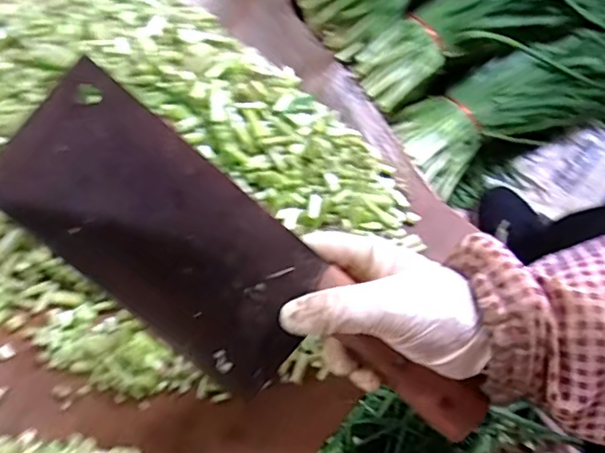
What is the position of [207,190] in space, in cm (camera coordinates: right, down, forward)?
(-5.0, -1.9, 29.3)

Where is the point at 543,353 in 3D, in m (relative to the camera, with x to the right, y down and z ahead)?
(0.124, 0.066, 0.278)

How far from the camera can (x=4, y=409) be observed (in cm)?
38.1

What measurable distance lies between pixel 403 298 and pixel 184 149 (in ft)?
0.45

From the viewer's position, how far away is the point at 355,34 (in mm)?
728

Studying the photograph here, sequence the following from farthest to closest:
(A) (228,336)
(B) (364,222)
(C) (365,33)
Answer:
(C) (365,33) → (B) (364,222) → (A) (228,336)

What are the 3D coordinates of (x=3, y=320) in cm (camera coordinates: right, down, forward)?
(-20.9, 6.6, 39.7)

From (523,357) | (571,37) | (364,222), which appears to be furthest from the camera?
(571,37)

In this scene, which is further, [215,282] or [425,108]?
[425,108]

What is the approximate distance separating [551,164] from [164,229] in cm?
76.8

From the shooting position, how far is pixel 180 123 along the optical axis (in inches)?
15.20

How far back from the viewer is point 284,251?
29.8 centimetres

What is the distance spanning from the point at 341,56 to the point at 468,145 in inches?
8.68

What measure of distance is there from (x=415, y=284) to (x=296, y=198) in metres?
0.13

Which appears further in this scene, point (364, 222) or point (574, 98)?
point (574, 98)

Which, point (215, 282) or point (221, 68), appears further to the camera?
point (221, 68)

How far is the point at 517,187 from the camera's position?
86.7 cm

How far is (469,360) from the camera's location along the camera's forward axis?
0.29m

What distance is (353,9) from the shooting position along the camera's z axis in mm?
704

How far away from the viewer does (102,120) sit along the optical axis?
0.939 ft

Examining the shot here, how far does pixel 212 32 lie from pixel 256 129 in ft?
0.35

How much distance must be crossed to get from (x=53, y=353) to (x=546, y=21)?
29.99 inches

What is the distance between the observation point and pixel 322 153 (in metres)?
0.40
